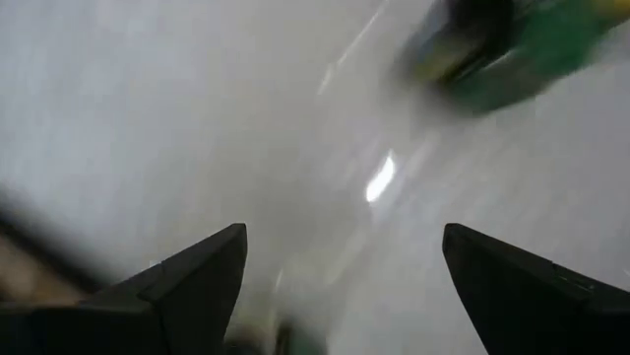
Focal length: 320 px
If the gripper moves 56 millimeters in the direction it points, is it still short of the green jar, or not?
yes
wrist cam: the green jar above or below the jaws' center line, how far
up: 66 millimeters
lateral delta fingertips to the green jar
right: 109 millimeters
